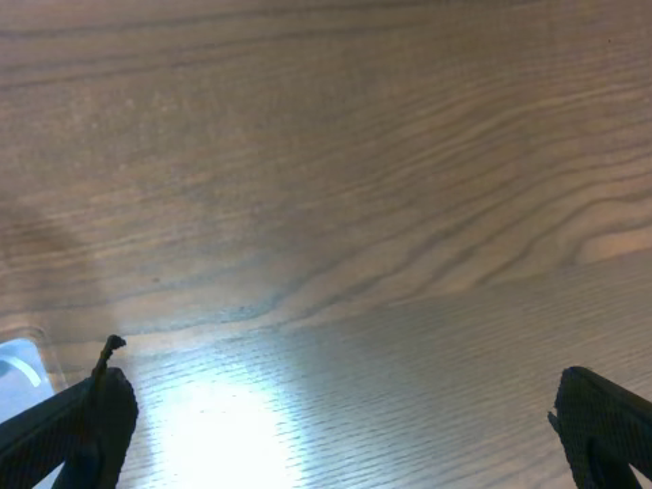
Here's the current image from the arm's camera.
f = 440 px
I want to know how far pixel (287, 398) is from the camera.
A) 32.1 centimetres B) 18.7 centimetres C) 10.9 centimetres
Answer:
A) 32.1 centimetres
Give me the depth of pixel (98, 64).
A) 29.2 centimetres B) 53.0 centimetres C) 96.4 centimetres
Answer:
A) 29.2 centimetres
If you stretched a string from pixel (268, 461) straight to pixel (98, 64), how long would it be?
A) 17.0 centimetres B) 29.9 centimetres
Answer:
B) 29.9 centimetres
What's the distance to pixel (79, 113) from the camera position?
A) 29.4 centimetres B) 14.9 centimetres C) 58.0 centimetres D) 114.2 centimetres
Answer:
A) 29.4 centimetres
Is pixel (451, 93) less than 10 centimetres out from the lens?
A) Yes B) No
Answer:
B) No
